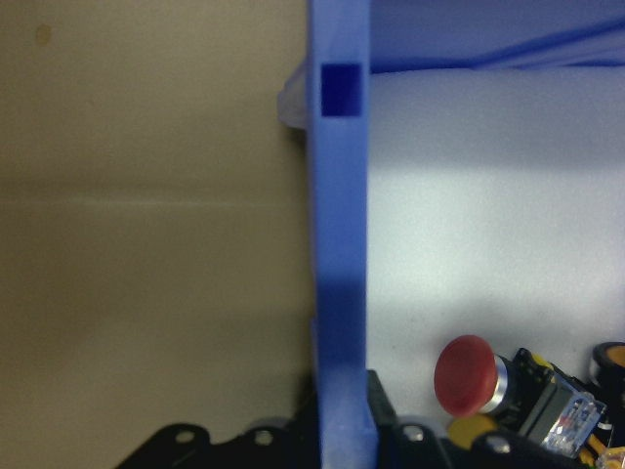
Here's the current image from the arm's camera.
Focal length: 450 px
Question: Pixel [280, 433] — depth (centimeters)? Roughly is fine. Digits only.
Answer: 11

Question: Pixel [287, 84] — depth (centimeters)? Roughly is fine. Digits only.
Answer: 22

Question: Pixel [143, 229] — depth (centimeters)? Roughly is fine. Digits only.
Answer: 24

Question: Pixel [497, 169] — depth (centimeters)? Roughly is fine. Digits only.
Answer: 24

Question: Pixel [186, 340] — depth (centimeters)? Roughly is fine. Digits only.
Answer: 25

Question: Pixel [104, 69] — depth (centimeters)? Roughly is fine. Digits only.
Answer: 22

